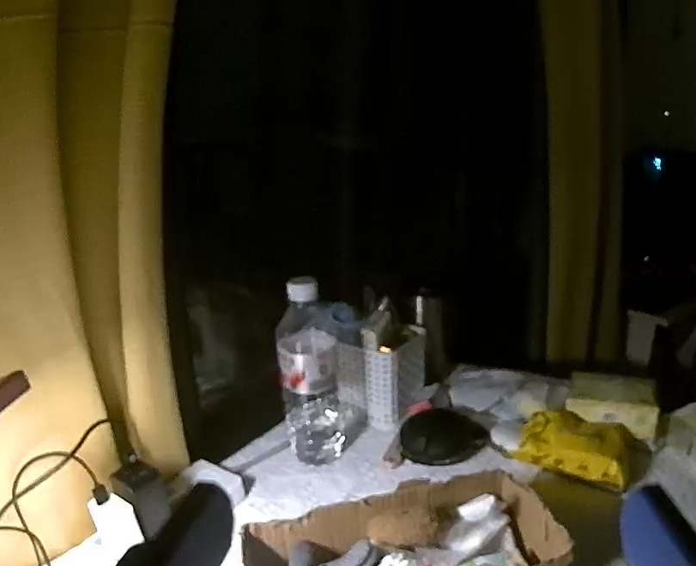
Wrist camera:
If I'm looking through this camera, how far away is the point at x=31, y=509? ~39.3 centimeters.
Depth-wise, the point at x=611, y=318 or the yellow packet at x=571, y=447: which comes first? The yellow packet at x=571, y=447.
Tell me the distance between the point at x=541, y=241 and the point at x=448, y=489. ~67.2 centimeters.
